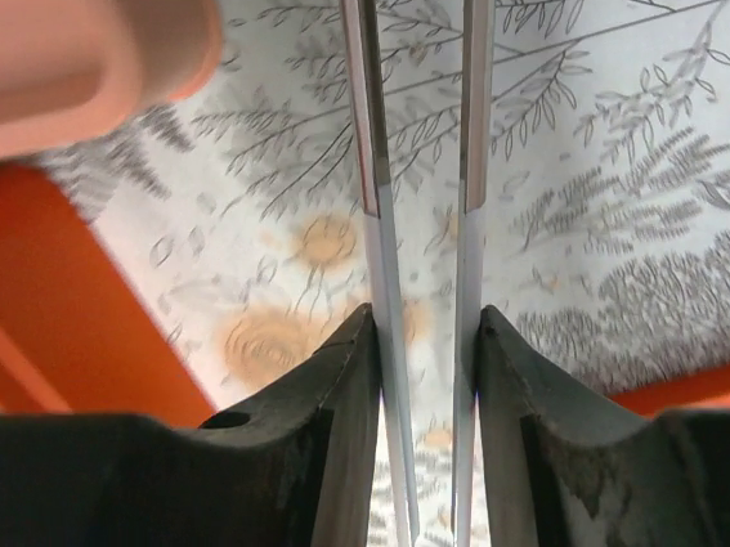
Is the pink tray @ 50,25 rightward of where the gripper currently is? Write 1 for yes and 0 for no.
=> 0
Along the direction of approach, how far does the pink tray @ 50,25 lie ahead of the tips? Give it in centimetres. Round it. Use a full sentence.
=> Along the gripper's pointing direction, the pink tray @ 50,25 lies ahead of the fingertips by 4 centimetres.
